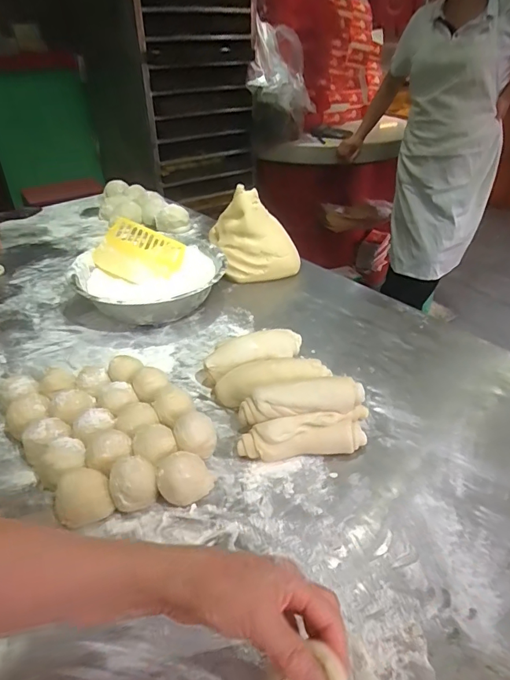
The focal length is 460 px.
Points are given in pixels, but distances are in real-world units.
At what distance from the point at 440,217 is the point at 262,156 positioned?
0.831 meters

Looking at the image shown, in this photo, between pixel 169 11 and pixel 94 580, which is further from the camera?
pixel 169 11

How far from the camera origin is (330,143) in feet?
6.548

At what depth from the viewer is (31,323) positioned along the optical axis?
834mm

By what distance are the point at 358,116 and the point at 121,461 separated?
8.208 feet

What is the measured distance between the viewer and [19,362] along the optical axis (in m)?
0.742

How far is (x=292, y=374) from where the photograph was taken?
604 millimetres

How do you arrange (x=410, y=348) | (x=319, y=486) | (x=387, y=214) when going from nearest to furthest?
1. (x=319, y=486)
2. (x=410, y=348)
3. (x=387, y=214)

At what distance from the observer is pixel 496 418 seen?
620mm

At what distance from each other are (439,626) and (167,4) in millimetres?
1886

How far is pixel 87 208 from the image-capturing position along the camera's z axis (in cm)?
134.7

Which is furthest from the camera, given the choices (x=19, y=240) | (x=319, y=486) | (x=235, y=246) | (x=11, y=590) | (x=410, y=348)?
(x=19, y=240)

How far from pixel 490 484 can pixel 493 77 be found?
1546 millimetres

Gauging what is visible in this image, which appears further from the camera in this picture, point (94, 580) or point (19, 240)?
point (19, 240)

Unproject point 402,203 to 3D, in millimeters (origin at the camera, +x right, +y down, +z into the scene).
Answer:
(605, -560, 1879)

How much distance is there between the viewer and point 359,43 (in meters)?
2.234

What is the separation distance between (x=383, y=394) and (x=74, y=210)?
1089mm

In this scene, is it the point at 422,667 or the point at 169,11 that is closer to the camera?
the point at 422,667

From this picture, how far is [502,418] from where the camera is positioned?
24.38 inches

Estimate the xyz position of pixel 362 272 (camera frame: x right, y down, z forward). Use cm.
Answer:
(60.2, -37.9, 255.0)

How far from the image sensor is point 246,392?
0.595 meters

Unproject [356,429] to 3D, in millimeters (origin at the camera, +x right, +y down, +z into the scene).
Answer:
(127, 113, 573)

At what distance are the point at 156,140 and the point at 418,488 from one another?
1.716 m
